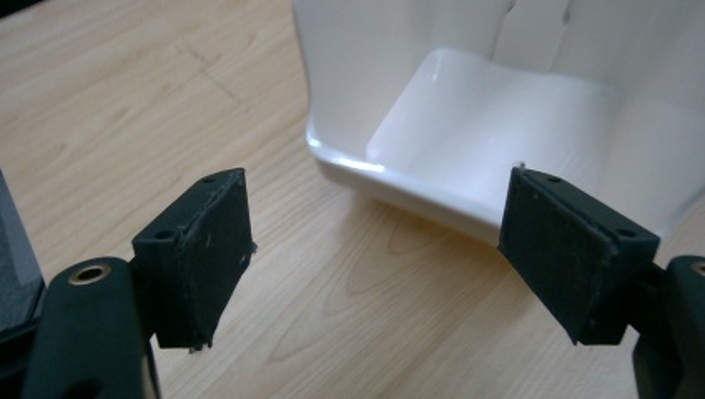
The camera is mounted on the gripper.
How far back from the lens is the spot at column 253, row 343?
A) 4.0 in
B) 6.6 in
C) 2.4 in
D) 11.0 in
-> B
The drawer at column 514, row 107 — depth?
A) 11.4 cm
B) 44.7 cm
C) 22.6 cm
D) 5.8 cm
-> C
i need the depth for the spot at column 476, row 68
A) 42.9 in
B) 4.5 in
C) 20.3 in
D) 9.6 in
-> D
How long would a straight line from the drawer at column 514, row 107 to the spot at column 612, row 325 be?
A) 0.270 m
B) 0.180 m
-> B
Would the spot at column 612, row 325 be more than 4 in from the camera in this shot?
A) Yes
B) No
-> B
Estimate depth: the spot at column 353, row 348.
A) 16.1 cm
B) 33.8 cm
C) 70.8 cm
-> A
